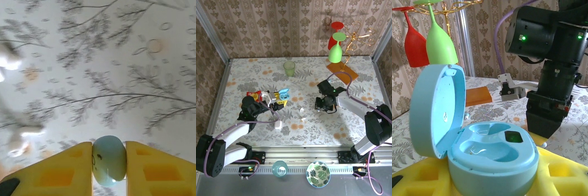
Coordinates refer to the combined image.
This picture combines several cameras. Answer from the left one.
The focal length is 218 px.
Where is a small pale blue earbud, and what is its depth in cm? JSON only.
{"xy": [108, 156], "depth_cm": 8.4}
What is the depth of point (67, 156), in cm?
7.7
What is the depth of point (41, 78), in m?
0.168
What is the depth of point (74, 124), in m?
0.171
